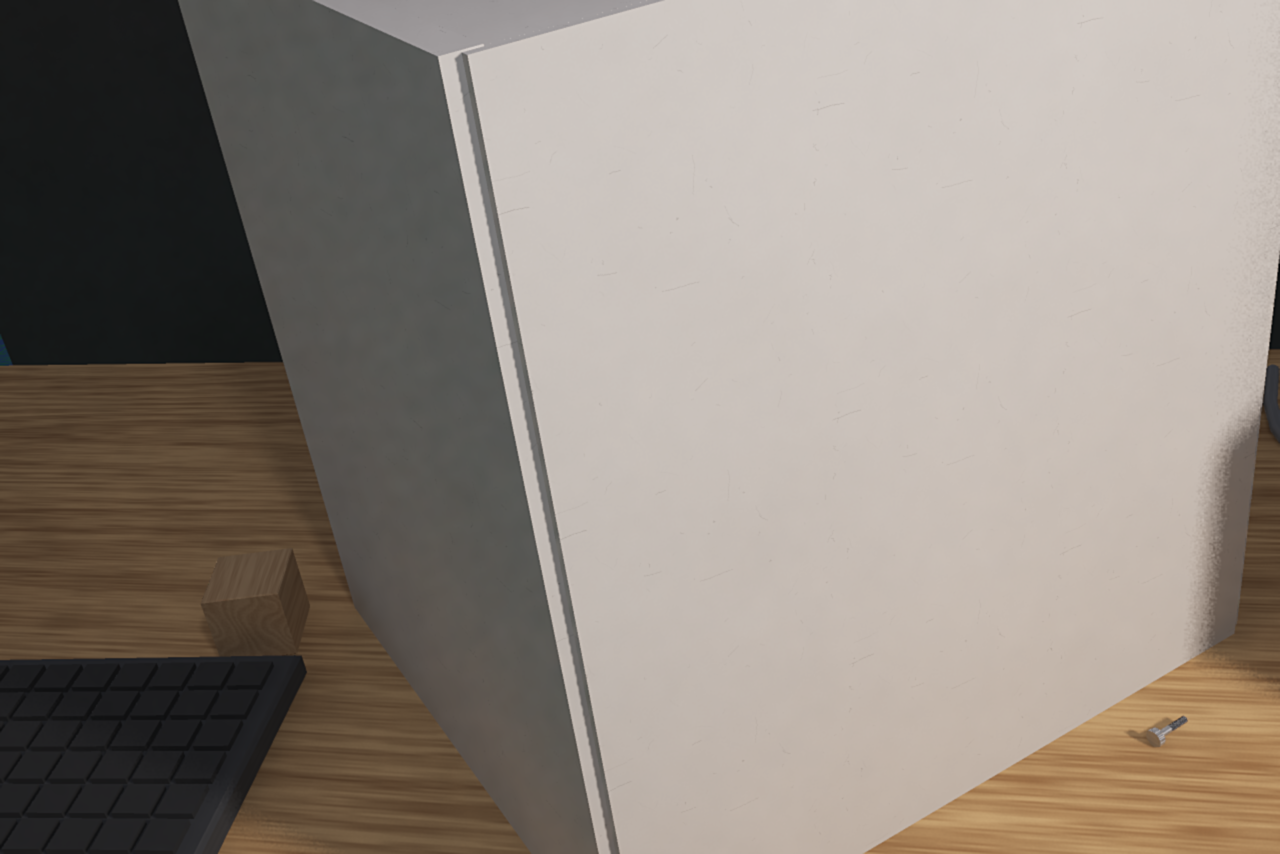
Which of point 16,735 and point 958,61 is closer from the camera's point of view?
point 958,61

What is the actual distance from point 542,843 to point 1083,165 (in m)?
0.30

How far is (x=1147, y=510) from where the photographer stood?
525 millimetres

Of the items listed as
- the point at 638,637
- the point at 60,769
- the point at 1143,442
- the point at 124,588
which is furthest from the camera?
the point at 124,588

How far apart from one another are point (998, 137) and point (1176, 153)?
0.08 m

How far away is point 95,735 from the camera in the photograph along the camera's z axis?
60.4 cm

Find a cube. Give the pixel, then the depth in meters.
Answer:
(256,604), 0.647 meters

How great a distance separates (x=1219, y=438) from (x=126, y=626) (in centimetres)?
51.7

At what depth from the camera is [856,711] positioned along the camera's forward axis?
482 mm

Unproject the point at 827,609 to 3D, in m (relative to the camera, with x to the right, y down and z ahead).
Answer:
(0.061, 0.059, 0.453)

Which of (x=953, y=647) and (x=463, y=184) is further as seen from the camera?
(x=953, y=647)

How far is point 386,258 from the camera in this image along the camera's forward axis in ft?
1.36

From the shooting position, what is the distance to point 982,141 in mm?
408

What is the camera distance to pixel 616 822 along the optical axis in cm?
44.1

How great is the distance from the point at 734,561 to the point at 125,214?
0.96m

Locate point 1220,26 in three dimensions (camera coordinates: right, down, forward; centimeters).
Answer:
(18.4, -12.7, 44.2)

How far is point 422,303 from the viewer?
0.40 m

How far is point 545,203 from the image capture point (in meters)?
0.34
